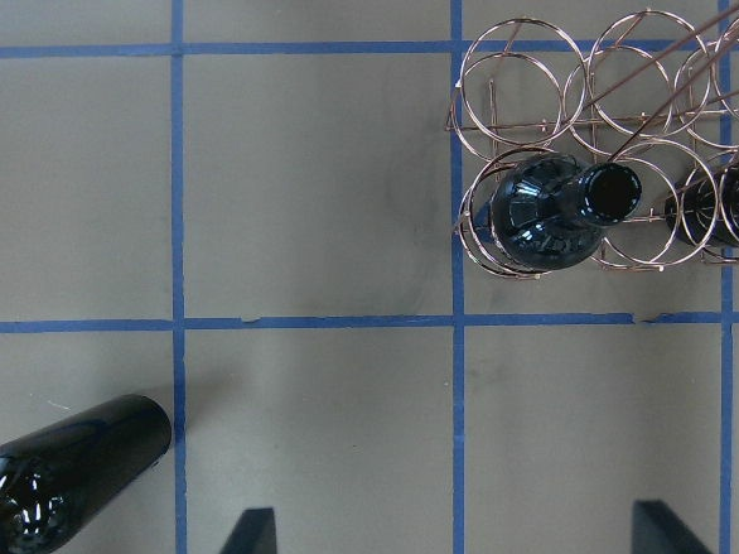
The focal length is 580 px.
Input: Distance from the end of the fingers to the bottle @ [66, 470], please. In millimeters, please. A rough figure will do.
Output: 292 mm
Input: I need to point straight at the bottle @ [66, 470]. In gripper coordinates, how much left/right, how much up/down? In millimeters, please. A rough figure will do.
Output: 217 mm to the left; 59 mm down
